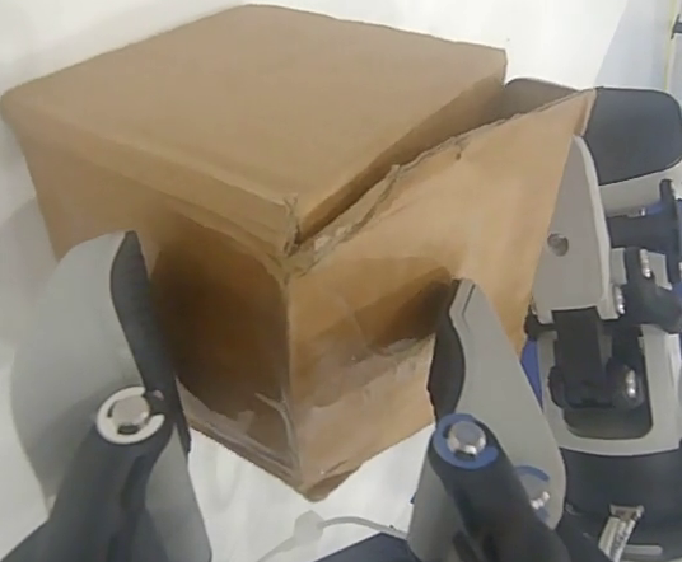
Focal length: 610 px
the surface at (x=99, y=452) camera depth: 8.2 centimetres
measured depth of the surface at (x=331, y=51): 13.9 centimetres
the carton at (x=234, y=121) depth: 11.4 centimetres
shallower of the surface at (x=407, y=62) and the surface at (x=187, y=237): the surface at (x=187, y=237)
the surface at (x=144, y=314) distance to camera: 10.4 centimetres
the surface at (x=429, y=246) depth (from camera): 11.8 centimetres
depth reading for the surface at (x=358, y=228): 10.2 centimetres
